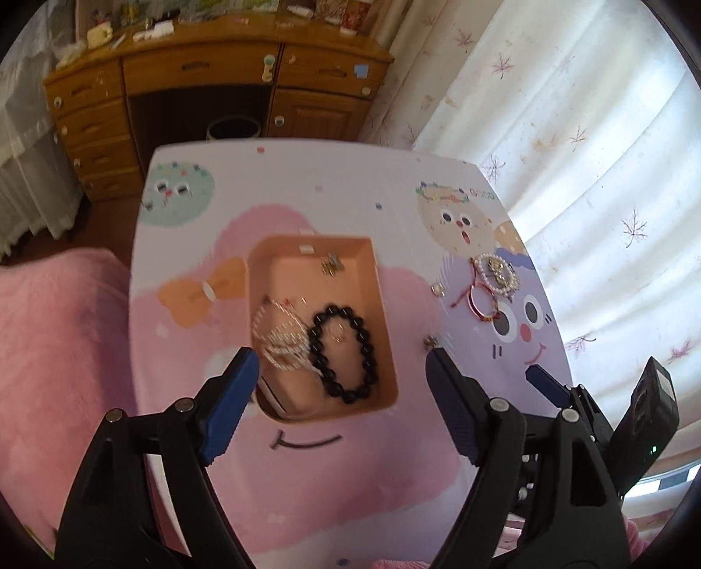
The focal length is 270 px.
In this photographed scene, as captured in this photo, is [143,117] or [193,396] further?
[143,117]

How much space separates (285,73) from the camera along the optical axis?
2.047 ft

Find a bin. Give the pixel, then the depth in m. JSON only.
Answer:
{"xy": [235, 128], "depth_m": 0.982}

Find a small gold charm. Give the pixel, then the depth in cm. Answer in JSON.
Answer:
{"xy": [332, 265], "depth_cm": 30.2}

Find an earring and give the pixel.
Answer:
(430, 342)

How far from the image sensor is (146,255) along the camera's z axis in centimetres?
24.6

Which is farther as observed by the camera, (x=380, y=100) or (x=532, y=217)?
(x=380, y=100)

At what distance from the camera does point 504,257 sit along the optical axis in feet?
1.409

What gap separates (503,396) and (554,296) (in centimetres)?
26.5

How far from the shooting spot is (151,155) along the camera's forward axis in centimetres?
77.5

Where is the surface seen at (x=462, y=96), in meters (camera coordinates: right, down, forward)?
(0.265, -0.400, 0.461)

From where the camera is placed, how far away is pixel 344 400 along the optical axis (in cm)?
24.2

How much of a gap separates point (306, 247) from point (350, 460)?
0.226 meters

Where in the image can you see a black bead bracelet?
(344, 346)

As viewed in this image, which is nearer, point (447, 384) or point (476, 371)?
point (447, 384)

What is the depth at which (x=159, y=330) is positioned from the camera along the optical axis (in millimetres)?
221

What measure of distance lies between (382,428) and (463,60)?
701 mm

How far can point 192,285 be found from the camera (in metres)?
0.253

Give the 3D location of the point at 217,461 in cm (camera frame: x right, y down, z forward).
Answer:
(-11.7, 17.4, 18.6)

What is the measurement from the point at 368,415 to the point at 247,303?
16.4cm

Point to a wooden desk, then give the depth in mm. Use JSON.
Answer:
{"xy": [197, 70], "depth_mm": 520}

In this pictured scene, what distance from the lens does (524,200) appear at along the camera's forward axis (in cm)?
45.9

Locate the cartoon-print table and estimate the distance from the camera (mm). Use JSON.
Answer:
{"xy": [307, 460], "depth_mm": 212}
